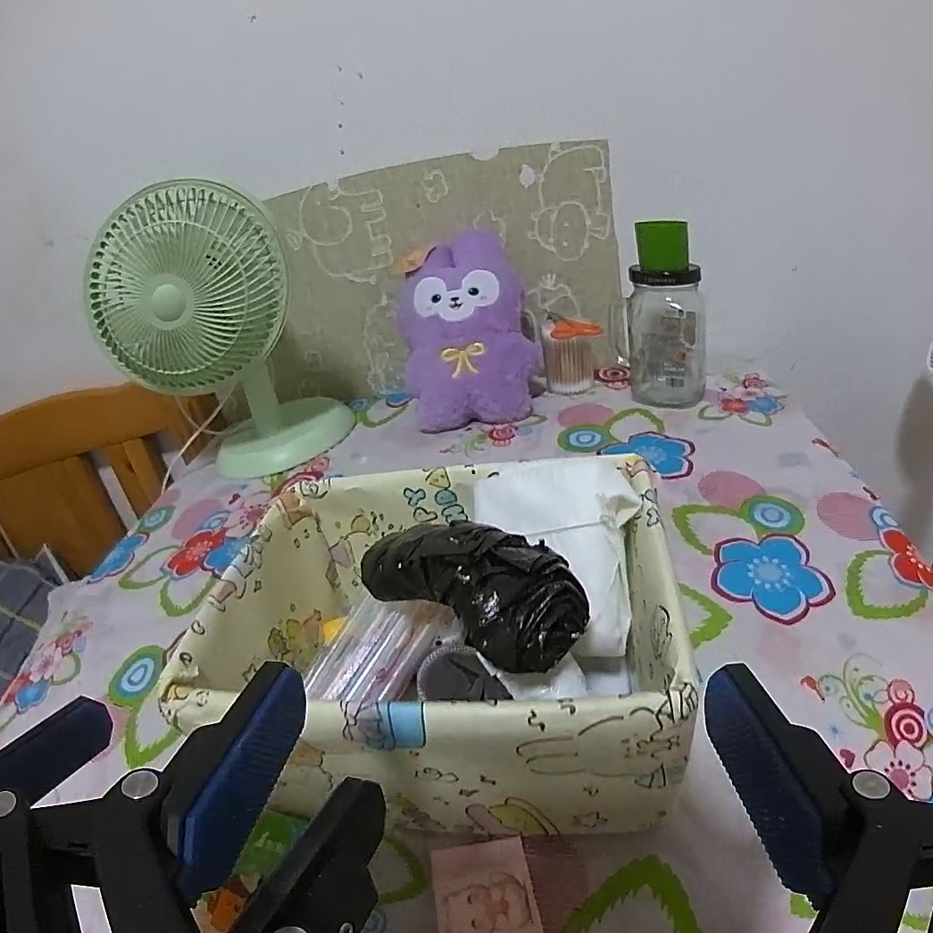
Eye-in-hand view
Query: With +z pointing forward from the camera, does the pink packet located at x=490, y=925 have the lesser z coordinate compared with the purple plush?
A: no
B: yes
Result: B
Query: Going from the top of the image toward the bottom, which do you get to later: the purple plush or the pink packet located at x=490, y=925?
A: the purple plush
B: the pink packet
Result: B
